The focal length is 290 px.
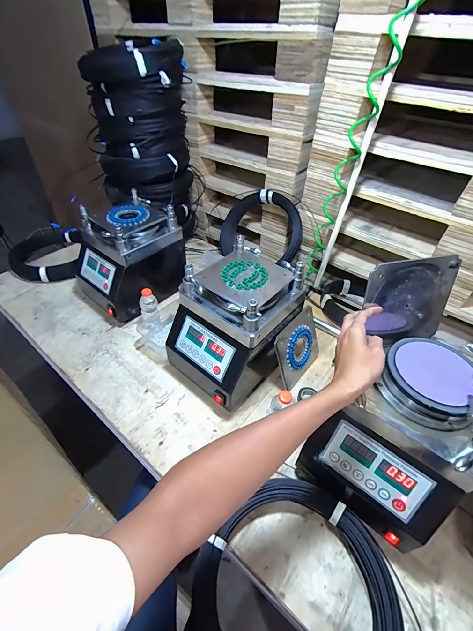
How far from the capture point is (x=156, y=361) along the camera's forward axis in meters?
0.81

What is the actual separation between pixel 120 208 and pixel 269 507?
0.88m

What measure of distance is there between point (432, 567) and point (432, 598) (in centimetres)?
4.4

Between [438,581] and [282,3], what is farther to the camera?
[282,3]

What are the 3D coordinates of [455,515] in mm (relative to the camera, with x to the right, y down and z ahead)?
(422, 385, 557)

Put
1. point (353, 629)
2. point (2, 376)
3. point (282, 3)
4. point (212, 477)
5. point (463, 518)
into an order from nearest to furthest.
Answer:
point (212, 477)
point (353, 629)
point (463, 518)
point (282, 3)
point (2, 376)

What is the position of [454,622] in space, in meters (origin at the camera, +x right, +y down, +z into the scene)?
(0.344, 0.485, 0.456)

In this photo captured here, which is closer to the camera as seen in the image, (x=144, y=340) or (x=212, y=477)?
(x=212, y=477)

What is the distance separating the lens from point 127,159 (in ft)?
3.38

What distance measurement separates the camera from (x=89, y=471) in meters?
1.35

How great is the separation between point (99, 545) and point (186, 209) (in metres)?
1.19

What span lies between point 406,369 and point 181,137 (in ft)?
3.66

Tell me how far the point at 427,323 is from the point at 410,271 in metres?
0.14

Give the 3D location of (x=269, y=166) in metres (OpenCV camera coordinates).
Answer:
(0.116, -0.533, 1.032)

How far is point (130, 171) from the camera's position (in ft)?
3.45

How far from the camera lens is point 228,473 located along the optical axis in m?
0.32

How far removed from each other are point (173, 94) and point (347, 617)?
4.521 ft

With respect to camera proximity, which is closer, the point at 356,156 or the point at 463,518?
the point at 463,518

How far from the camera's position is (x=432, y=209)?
30.67 inches

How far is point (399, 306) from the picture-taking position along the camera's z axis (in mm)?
505

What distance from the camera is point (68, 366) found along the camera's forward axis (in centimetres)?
78.8

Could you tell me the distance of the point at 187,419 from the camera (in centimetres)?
68.9

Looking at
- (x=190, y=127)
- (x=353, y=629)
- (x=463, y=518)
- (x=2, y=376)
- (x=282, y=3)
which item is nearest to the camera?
(x=353, y=629)
